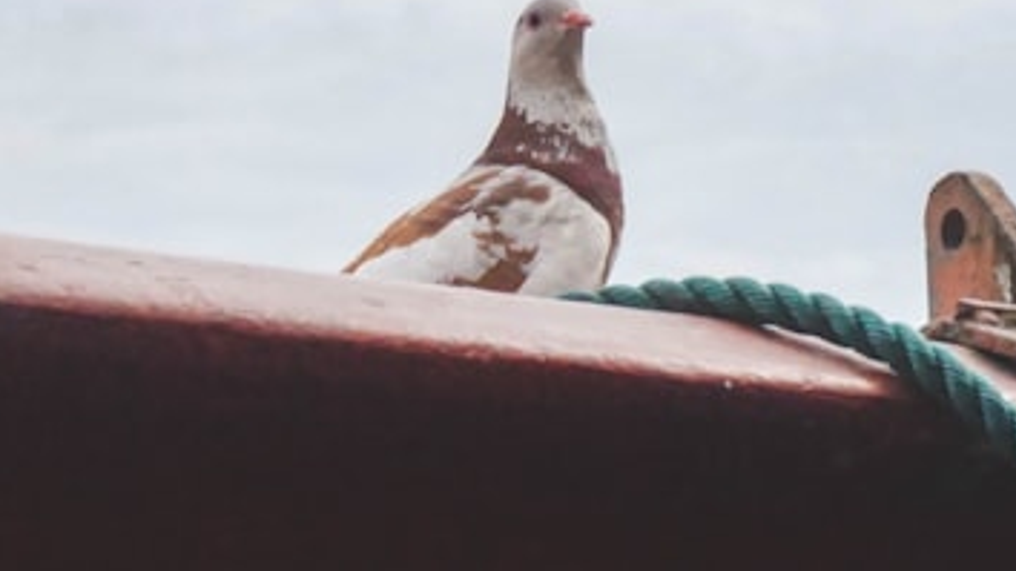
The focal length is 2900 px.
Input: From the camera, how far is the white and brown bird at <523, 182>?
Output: 1.898 m
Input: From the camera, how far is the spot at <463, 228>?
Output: 1.825 m
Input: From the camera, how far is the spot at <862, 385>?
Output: 0.958 m
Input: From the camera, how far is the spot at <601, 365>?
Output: 0.941 m
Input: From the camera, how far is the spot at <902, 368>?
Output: 0.959 m
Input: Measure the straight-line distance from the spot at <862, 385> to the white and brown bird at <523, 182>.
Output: 0.947 m
